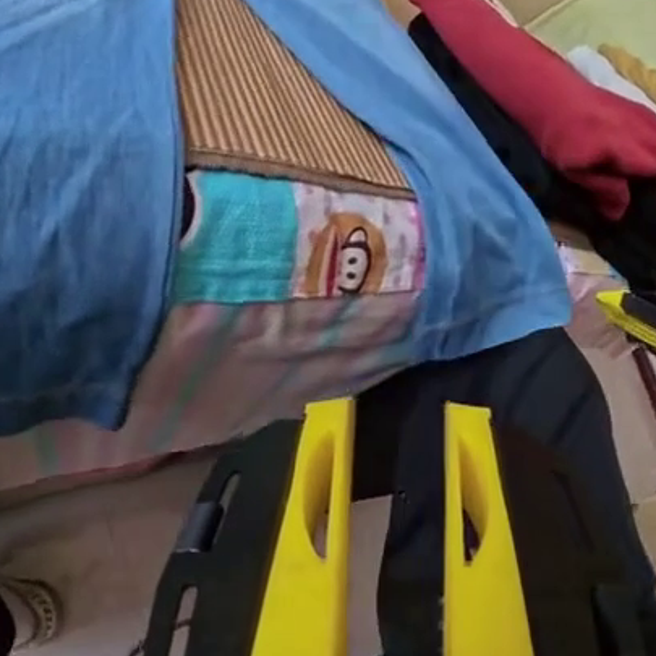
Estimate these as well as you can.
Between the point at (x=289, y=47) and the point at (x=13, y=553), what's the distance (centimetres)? My estimate is 65.6 cm.
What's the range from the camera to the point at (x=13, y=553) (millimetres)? 494 mm from the camera.
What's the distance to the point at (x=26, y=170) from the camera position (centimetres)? Looks like 16.8 cm.
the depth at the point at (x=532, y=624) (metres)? 0.057 m from the camera.
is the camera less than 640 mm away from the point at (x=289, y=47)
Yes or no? yes
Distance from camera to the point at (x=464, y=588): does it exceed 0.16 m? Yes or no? no
